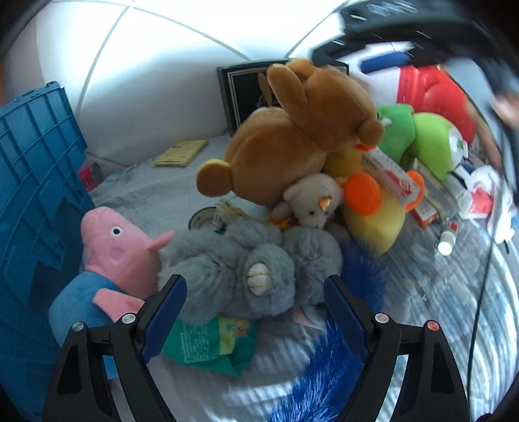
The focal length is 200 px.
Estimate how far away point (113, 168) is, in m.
0.46
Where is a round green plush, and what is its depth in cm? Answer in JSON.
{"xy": [401, 134], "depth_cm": 22.4}
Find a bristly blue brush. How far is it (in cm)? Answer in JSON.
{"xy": [319, 380], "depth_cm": 12.7}
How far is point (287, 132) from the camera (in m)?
0.16
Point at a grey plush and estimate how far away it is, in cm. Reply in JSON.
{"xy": [300, 257], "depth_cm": 14.8}
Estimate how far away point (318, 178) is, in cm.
17.1
